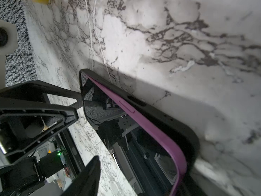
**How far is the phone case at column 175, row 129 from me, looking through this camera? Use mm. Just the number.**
75

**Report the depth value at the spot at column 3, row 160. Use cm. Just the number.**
13.1

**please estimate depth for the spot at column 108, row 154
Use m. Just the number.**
0.179

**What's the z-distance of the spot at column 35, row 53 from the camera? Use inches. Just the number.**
15.3

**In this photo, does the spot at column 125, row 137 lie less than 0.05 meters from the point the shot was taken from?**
No

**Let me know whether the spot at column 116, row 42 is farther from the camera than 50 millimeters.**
Yes

